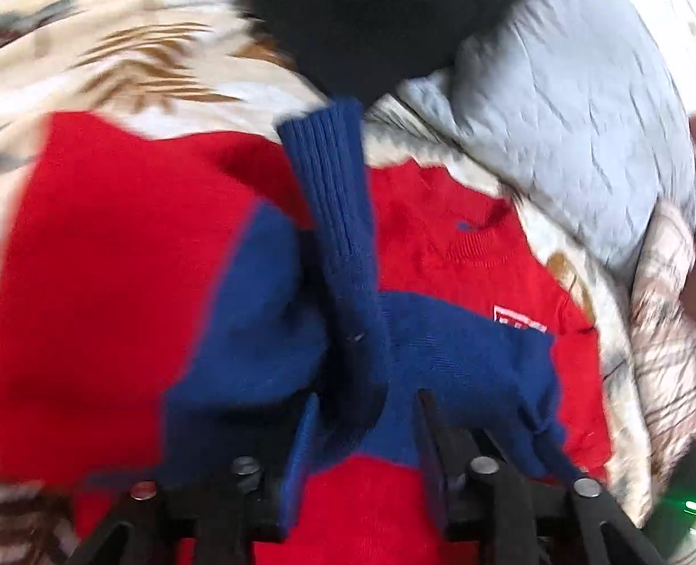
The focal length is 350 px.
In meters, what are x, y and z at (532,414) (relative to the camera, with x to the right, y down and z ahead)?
(0.131, 0.092, 0.211)

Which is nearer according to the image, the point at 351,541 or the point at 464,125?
the point at 351,541

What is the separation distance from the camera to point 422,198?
23.6cm

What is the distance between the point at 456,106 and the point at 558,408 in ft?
1.006

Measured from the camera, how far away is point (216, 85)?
0.719 ft

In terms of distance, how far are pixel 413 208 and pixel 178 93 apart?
185 mm

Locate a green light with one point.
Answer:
(688,499)

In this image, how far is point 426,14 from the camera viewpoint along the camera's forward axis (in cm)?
22.6

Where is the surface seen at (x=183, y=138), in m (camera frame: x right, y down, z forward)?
(-0.090, -0.080, 0.164)

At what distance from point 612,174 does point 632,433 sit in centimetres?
34.2

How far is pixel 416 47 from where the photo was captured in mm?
244

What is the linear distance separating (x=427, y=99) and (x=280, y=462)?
361 mm

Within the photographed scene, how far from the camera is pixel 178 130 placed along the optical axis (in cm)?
18.4

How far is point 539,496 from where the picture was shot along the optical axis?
0.064m

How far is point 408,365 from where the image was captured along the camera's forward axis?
7.06 inches

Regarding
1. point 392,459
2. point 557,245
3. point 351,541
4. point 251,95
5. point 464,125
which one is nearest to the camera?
point 351,541

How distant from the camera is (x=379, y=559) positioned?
12.3cm

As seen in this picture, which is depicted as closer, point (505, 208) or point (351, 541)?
point (351, 541)
